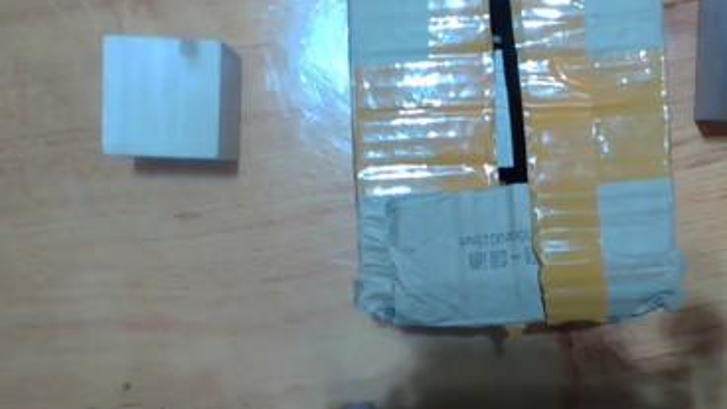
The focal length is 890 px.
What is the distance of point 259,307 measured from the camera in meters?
0.433

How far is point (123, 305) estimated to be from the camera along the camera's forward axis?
436 millimetres

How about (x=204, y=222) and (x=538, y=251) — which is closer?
(x=538, y=251)

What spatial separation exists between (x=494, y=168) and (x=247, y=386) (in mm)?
188

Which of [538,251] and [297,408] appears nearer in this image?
[538,251]

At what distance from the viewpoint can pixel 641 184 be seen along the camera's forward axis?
1.014ft

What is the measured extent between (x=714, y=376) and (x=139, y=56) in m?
0.303

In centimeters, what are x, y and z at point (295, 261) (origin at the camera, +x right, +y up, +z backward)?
(-3.3, -2.8, -43.1)

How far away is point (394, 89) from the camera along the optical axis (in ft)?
1.026

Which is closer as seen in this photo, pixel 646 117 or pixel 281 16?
pixel 646 117

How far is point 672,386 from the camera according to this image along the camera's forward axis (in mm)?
424

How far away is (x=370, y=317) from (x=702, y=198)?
0.169m

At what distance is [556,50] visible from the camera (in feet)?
1.020

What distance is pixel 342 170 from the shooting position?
42.9 centimetres

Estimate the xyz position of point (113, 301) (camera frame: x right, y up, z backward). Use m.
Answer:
(-0.120, -0.046, -0.436)

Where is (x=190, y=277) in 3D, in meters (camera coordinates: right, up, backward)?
(-0.083, -0.035, -0.434)

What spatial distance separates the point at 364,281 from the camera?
0.309 m

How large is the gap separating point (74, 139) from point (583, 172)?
25.0 cm

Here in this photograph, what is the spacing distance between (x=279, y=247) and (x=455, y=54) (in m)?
0.159

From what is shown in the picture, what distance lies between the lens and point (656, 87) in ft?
1.018

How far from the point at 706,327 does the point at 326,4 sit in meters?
0.238
